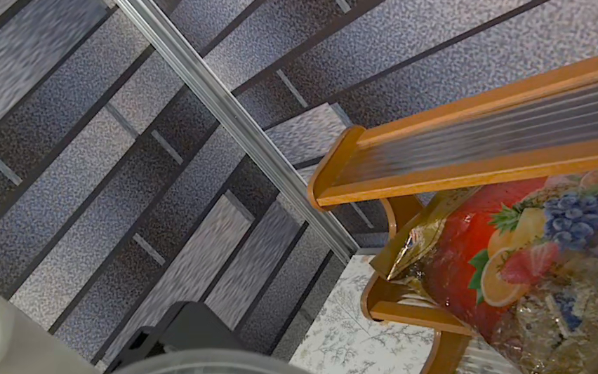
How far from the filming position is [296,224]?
97.8 centimetres

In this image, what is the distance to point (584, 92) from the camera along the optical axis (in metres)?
0.381

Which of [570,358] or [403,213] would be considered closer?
[570,358]

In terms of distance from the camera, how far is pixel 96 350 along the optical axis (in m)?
0.703

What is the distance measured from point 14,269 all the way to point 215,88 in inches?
17.69

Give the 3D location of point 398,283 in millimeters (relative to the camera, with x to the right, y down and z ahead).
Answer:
(107, 105, 551)

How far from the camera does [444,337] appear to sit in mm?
626

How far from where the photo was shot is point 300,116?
82.3 cm

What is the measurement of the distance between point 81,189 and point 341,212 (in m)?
0.494

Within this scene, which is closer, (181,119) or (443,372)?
(443,372)

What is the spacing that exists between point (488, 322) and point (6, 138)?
2.187 ft

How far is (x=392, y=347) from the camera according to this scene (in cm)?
72.0

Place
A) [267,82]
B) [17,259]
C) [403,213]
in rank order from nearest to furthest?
[403,213]
[17,259]
[267,82]

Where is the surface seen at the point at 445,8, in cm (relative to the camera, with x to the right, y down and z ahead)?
(15.0, -17.6, 57.0)

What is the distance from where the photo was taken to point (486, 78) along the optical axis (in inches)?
23.77

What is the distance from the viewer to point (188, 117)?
2.795 feet

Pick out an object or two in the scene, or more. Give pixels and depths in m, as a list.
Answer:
- fruit-print bag (545, 254): 0.400 m
- wooden rack (596, 121): 0.352 m

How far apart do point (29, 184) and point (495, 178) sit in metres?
0.629
